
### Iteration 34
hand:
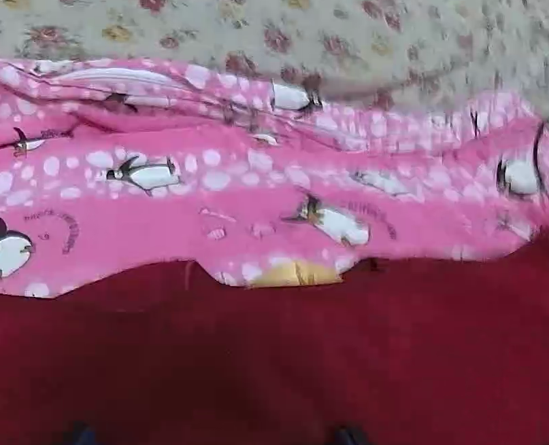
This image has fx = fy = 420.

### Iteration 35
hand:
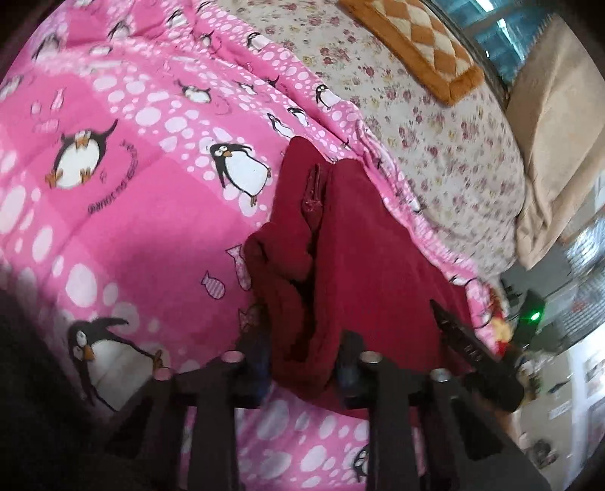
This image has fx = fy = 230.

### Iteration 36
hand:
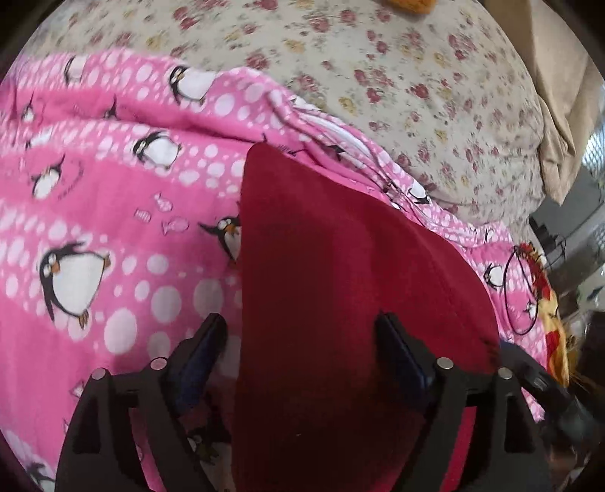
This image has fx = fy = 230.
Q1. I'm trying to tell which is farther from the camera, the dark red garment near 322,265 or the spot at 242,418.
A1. I think the dark red garment near 322,265.

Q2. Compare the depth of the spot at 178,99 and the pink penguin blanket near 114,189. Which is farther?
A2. The spot at 178,99 lies farther out.

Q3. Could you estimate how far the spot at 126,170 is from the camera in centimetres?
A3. It's roughly 14.0 cm from the lens.

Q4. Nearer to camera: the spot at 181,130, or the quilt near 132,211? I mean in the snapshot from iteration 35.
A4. Looks like the quilt near 132,211.

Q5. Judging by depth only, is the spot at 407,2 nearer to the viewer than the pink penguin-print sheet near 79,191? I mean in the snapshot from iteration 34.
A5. no

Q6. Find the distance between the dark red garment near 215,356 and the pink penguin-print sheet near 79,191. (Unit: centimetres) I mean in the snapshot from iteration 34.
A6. approx 16.5 cm

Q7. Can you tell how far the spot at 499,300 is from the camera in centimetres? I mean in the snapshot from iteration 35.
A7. Roughly 56.6 cm from the viewpoint.

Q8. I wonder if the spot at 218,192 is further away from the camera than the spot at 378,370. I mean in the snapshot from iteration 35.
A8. yes

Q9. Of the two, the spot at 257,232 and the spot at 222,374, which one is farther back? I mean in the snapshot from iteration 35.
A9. I think the spot at 257,232.

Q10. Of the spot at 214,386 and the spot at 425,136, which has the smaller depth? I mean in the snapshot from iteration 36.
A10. The closer one is the spot at 214,386.

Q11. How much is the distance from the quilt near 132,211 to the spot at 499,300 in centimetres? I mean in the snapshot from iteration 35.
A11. It comes to 90.8 cm.

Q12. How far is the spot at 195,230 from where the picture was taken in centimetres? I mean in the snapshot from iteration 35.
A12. About 11.0 cm.

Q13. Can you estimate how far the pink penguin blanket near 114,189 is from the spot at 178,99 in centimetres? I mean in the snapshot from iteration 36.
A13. Just about 10.8 cm.

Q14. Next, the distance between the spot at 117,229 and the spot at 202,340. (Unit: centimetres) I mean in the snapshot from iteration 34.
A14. Close to 10.6 cm.

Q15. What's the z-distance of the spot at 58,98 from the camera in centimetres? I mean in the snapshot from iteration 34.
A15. Roughly 27.2 cm.

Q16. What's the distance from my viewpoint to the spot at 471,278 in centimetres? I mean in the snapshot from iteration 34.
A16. 17.5 cm, roughly.

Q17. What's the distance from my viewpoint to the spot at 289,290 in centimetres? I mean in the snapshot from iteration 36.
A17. Approximately 11.7 cm.

